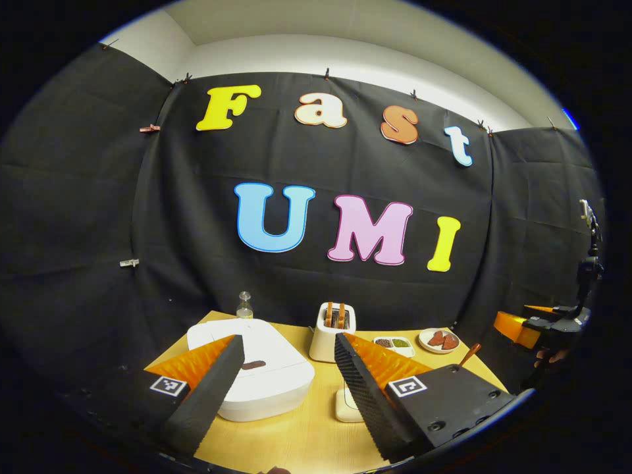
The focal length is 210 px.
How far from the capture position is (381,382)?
0.07 m

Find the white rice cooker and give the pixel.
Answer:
(266,384)

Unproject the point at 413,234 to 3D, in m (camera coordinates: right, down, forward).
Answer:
(0.431, -0.016, 0.855)

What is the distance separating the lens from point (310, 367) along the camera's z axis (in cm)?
35.0

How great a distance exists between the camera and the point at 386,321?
893 mm

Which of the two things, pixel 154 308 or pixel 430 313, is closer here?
pixel 154 308

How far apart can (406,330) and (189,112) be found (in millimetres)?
1658

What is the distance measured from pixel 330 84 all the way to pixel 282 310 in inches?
47.89

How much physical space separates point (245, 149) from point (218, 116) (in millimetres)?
265

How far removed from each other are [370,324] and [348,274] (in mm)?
309

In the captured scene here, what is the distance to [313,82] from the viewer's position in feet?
2.46

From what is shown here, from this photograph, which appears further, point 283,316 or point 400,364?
point 283,316

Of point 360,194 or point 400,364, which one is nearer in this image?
point 400,364

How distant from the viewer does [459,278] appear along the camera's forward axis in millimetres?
892

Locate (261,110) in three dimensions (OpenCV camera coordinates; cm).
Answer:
(-22.3, -65.0, 76.8)

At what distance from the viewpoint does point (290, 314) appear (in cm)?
86.8

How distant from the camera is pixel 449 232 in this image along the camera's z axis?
2.793 feet

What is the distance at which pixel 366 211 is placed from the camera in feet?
2.77
